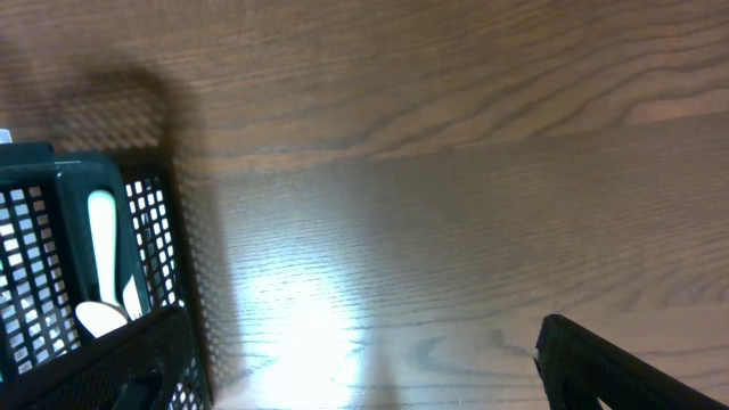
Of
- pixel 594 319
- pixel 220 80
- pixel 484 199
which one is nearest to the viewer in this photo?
pixel 220 80

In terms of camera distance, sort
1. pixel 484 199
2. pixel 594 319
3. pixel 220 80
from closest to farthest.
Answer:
pixel 220 80
pixel 484 199
pixel 594 319

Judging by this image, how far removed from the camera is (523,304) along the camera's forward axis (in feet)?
1.162

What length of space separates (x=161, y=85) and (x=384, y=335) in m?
0.304

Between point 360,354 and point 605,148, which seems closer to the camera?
point 605,148

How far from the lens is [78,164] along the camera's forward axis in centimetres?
24.1

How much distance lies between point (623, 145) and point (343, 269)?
27.3 centimetres

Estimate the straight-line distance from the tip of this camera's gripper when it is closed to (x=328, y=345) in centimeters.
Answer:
29.2

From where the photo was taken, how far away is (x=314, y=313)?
358mm

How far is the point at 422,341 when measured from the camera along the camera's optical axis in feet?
1.192

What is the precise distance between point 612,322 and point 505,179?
184 millimetres

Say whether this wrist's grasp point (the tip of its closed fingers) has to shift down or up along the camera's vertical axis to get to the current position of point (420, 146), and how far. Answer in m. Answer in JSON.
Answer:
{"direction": "up", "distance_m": 0.085}

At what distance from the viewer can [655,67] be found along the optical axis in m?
0.307

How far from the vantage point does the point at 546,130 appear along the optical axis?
0.319 meters

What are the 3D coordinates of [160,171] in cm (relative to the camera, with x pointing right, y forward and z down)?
(-17.6, 32.1, -2.8)

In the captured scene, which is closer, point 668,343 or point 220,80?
point 220,80

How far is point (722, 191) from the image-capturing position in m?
0.329

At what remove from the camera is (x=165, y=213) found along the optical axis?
319 mm

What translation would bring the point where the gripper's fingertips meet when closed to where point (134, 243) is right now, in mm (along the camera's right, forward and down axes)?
(-160, 165, -7)

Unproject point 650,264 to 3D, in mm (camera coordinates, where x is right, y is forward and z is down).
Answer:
(273, 345, 58)

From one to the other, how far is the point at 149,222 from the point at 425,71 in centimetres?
25.5

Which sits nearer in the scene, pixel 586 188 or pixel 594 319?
pixel 586 188

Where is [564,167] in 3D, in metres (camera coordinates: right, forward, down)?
(0.180, 0.326, -0.031)

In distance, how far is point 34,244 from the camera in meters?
0.304

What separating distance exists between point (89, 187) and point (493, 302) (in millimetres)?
386

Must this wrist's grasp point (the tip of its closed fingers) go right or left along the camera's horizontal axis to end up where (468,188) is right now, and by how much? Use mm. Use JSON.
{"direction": "right", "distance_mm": 96}

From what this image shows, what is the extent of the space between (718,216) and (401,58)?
32.2 cm
